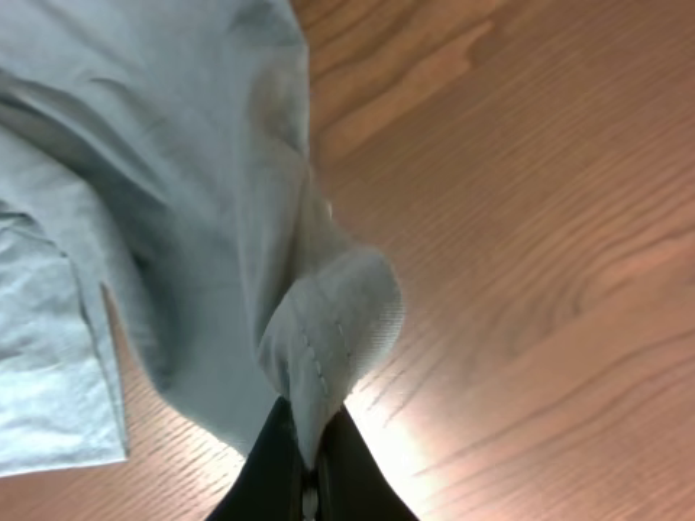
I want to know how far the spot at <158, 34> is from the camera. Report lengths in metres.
0.230 m.
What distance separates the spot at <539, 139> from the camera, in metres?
0.294 m.
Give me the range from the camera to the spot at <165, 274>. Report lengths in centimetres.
26.5 cm.
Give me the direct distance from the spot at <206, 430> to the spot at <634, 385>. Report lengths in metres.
0.303 m.
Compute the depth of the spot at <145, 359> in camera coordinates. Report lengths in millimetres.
272 mm.
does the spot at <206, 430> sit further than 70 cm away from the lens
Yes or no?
No.
